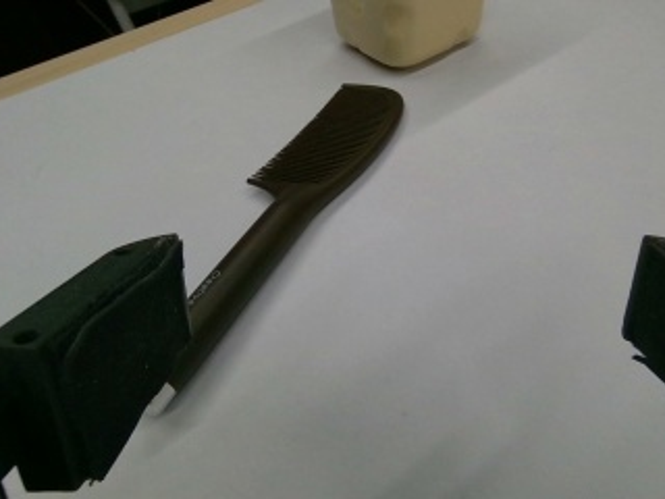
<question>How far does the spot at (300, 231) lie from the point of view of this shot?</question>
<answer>20.6 centimetres</answer>
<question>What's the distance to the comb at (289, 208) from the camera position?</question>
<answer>20.4 centimetres</answer>
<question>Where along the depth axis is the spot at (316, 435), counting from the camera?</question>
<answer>14.6 centimetres</answer>
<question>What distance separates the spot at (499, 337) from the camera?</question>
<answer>15.8 centimetres</answer>
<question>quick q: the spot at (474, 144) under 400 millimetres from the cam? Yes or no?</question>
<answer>Yes</answer>
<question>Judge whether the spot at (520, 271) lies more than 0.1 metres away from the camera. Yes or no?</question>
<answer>Yes</answer>
